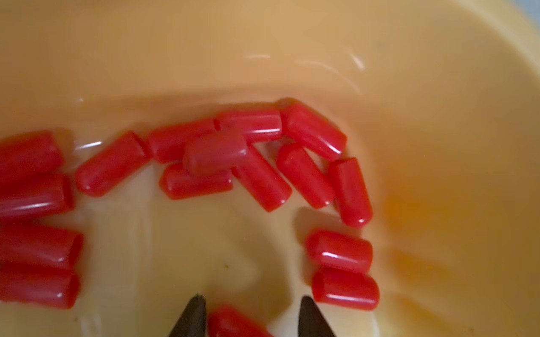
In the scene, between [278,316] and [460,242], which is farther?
[278,316]

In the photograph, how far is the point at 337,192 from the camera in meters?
0.101

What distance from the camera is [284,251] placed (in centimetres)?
10.4

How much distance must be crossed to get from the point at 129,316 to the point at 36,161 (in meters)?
0.055

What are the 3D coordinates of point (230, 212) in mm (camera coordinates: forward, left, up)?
(100, 14, -14)

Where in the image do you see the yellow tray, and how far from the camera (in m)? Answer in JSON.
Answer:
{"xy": [512, 124], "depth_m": 0.053}

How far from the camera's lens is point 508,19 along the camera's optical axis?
46mm

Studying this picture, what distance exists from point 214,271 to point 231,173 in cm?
3.3

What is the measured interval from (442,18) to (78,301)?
0.119m

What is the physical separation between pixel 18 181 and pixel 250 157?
68 mm

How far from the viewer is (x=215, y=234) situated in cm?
10.0

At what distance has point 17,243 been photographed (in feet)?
0.261

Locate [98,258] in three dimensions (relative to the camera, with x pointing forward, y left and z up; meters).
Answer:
(0.092, 0.057, -0.027)

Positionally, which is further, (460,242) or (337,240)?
(337,240)

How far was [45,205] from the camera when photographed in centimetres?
8.2

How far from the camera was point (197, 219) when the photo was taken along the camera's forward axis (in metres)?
0.098

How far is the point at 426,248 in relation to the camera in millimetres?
82
